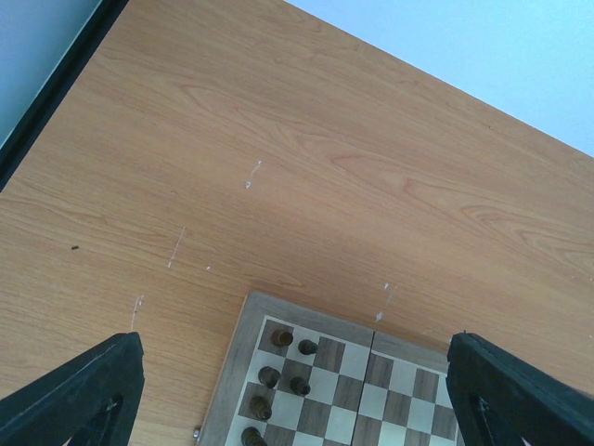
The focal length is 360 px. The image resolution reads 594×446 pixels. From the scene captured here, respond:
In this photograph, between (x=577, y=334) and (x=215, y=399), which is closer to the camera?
(x=215, y=399)

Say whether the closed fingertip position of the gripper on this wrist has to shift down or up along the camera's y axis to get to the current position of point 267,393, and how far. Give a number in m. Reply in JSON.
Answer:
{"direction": "down", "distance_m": 0.129}

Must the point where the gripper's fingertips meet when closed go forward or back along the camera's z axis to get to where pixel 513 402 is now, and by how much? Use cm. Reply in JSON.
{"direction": "back", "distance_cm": 2.7}

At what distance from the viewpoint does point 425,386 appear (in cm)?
39.4

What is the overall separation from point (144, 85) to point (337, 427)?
431mm

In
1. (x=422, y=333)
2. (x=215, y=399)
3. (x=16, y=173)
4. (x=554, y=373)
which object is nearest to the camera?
(x=215, y=399)

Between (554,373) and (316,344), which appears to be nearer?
(316,344)

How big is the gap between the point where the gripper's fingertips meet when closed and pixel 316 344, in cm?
26.6

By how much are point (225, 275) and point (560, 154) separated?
571 millimetres

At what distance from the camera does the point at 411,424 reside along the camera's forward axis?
1.244ft

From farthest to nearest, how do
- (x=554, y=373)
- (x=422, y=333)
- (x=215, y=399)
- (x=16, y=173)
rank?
(x=554, y=373)
(x=422, y=333)
(x=16, y=173)
(x=215, y=399)

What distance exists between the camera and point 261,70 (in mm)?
473

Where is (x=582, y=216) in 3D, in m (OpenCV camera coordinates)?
(0.453, -0.014, 0.563)

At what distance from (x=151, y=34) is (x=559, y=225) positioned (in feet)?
2.07

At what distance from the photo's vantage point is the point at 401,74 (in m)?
0.54

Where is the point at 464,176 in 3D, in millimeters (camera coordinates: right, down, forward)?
(246, -70, 519)

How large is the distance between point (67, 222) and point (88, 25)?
0.28m

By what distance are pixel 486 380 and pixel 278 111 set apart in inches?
16.91

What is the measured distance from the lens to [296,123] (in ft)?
1.53

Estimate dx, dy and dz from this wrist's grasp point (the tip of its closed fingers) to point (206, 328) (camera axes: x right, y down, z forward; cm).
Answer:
(-9.0, 7.2, 27.7)

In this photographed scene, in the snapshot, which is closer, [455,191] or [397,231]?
[397,231]

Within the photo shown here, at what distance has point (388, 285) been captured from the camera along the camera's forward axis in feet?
1.45

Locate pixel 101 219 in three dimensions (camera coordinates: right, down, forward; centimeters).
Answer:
(-19.8, -0.5, 37.2)

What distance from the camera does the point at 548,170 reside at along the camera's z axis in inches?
22.40

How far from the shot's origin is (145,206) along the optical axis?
1.271 ft

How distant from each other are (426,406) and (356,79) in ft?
1.39

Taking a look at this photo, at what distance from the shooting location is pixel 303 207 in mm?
437
